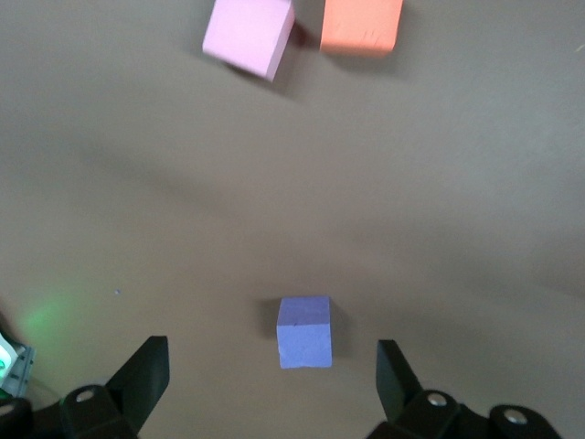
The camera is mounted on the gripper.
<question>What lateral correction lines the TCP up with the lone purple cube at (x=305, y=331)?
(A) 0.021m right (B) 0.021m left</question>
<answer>A</answer>
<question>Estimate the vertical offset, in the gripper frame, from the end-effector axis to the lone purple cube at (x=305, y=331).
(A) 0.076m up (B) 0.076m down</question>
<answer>B</answer>
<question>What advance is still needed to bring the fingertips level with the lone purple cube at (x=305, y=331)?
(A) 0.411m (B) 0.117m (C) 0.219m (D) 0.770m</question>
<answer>C</answer>
